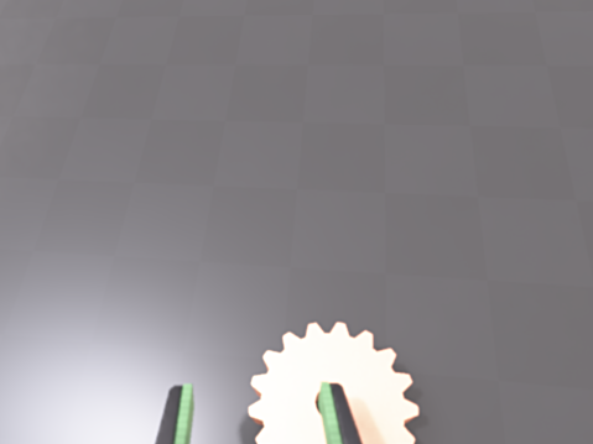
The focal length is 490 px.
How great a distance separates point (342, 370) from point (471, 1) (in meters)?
0.185

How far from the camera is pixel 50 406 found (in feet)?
0.491

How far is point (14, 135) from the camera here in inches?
8.09

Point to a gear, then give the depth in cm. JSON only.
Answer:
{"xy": [301, 390], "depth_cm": 13.5}

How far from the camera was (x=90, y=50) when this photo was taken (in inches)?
9.06

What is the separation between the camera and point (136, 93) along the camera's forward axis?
8.47 inches

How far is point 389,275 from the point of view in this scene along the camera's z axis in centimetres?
17.0

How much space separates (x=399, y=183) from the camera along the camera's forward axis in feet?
0.616

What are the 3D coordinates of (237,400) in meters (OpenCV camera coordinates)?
(-0.019, 0.056, 0.150)

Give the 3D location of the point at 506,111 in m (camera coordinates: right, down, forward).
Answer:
(0.082, -0.043, 0.203)

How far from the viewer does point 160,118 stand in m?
0.208

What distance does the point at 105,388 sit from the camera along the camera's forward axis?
0.499ft
